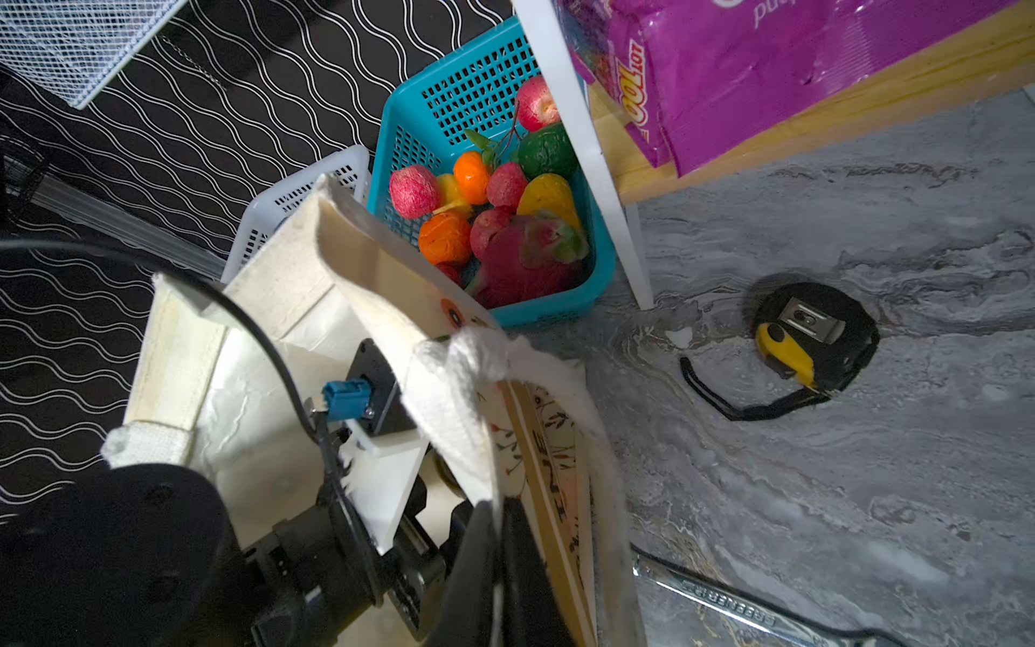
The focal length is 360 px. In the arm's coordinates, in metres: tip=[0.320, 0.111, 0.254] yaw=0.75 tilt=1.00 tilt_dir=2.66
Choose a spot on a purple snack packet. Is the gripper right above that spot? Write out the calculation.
Purple snack packet: at (709, 70)
Spot straight below the gripper: (635, 504)
Offset right in the image: about 0.088 m
Offset up in the image: about 0.160 m
Image right, in the arm's axes = (cos(yaw), sin(yaw)) = (cos(0.75), sin(0.75)) = (0.732, 0.682)
Image up, in the arm's axes = (-sin(yaw), cos(yaw)) = (-0.682, 0.732)
Move = offset right * image right + offset up * image up = 0.088 * (0.732, 0.682) + 0.160 * (-0.682, 0.732) = (-0.045, 0.177) m
Target = tip + move = (0.320, 0.111) + (-0.045, 0.177) = (0.275, 0.288) m
Distance to move = sqrt((-0.045)^2 + 0.177^2) = 0.183 m
Lined up (within 0.02 m)? 0.183 >= 0.02, so no
